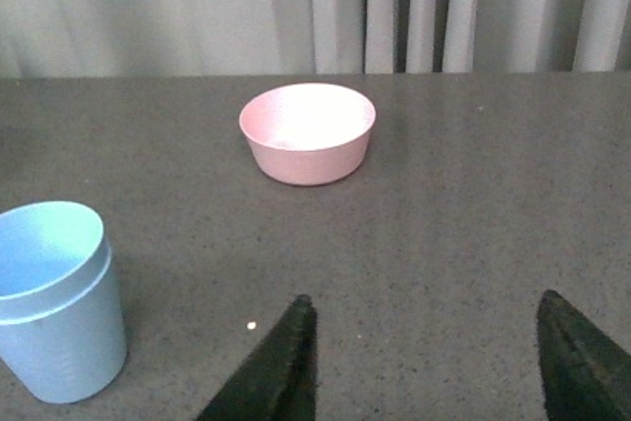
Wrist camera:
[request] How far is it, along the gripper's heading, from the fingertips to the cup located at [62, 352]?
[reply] 5.8 inches
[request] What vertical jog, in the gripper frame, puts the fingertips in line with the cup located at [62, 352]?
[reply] 6.6 inches down
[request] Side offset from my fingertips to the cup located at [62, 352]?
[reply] 6.7 inches left
